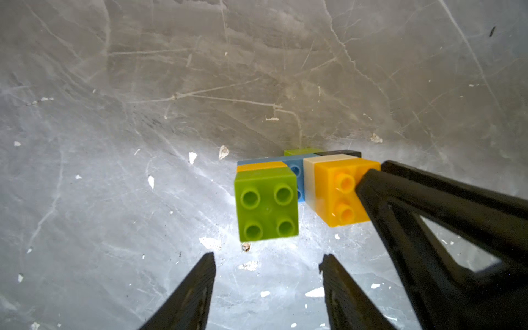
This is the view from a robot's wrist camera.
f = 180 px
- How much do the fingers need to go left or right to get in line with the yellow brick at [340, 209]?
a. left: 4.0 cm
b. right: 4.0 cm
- b. right: 4.0 cm
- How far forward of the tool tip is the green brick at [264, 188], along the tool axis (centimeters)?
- 1.5 cm
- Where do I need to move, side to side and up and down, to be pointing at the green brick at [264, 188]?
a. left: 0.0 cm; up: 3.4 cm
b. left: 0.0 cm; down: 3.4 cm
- a. left: 0.0 cm; up: 3.4 cm
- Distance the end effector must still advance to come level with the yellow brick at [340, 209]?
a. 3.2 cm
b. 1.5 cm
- b. 1.5 cm
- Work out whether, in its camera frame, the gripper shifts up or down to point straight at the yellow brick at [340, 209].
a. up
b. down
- a. up
